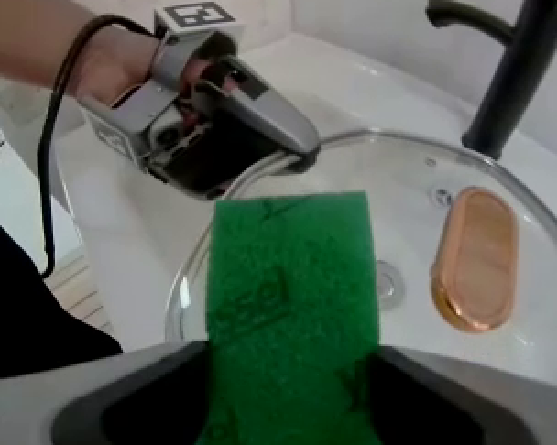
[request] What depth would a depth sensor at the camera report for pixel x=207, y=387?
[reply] approximately 0.103 metres
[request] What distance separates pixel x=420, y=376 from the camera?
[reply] approximately 0.076 metres
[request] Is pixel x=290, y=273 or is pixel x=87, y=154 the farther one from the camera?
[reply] pixel x=87, y=154
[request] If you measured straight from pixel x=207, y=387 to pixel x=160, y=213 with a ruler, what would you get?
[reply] approximately 0.160 metres
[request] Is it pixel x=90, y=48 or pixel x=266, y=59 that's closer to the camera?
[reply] pixel x=90, y=48
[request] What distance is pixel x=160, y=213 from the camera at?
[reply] approximately 0.225 metres
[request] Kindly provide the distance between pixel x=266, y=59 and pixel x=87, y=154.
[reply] approximately 0.275 metres
